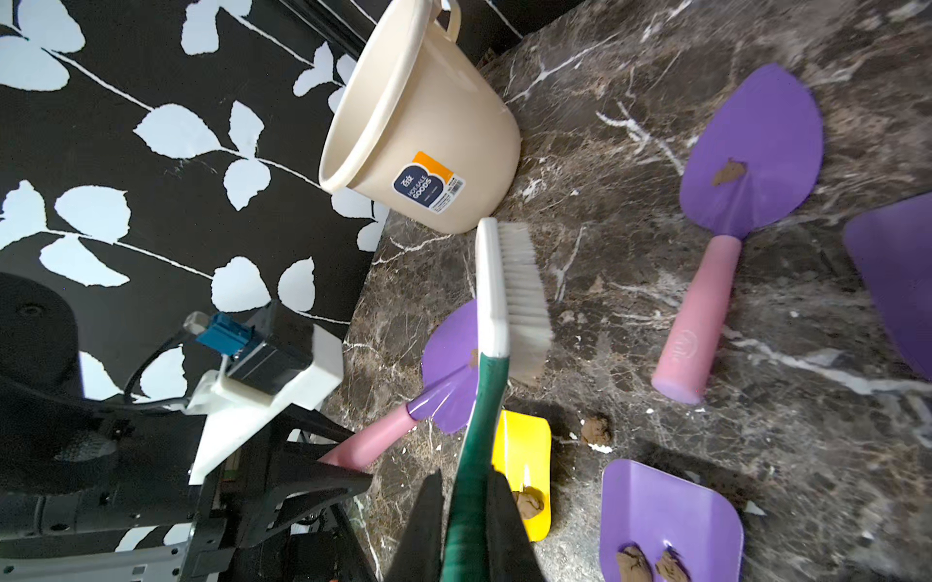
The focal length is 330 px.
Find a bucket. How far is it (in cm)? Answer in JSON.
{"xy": [422, 146], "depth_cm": 32.0}
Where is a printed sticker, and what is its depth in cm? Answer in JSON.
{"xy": [428, 183], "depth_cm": 35.0}
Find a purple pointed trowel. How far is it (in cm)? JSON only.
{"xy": [755, 160], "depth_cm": 21.4}
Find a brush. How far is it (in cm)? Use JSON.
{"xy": [516, 336], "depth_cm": 12.0}
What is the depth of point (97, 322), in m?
0.50
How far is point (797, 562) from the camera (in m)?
0.16
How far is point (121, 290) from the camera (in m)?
0.51
